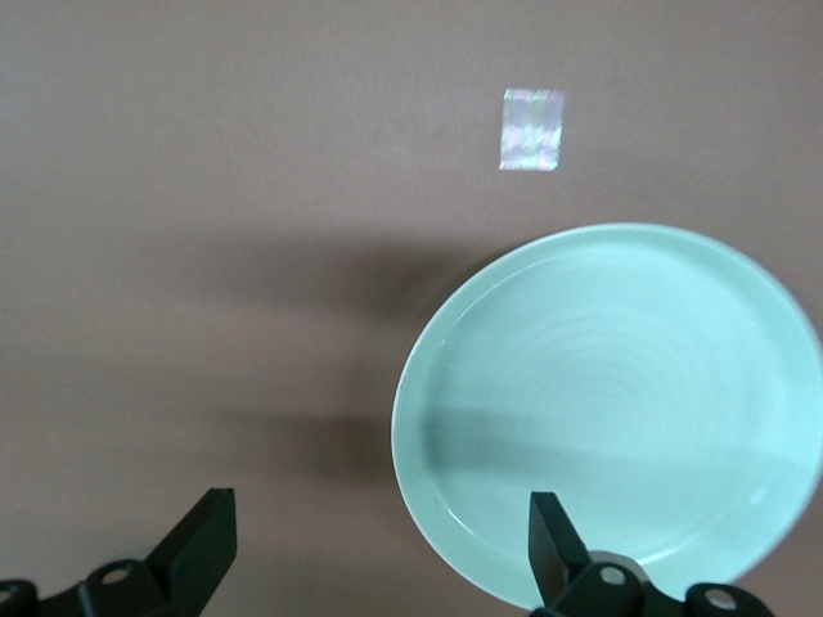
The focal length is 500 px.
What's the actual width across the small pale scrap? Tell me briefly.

The physical width of the small pale scrap comes out to 0.024 metres.

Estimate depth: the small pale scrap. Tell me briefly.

The distance from the camera to the small pale scrap is 0.203 metres.

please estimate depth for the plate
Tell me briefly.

The distance from the camera to the plate is 0.224 metres.

